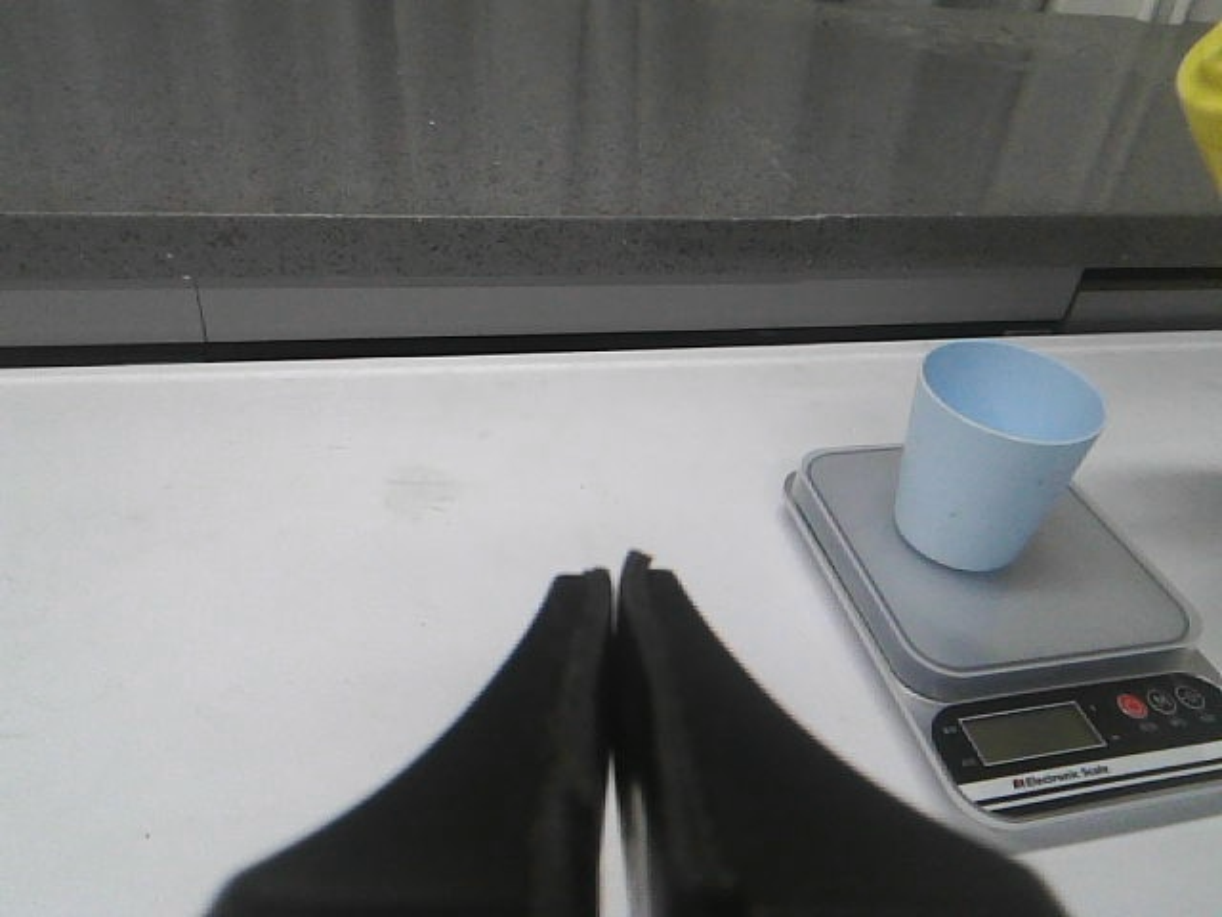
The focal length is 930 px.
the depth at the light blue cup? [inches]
About 14.3 inches.

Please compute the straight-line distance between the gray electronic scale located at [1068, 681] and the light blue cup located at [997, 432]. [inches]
About 4.4 inches.

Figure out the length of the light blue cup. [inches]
About 3.9 inches.

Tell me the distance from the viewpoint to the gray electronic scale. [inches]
About 15.3 inches.

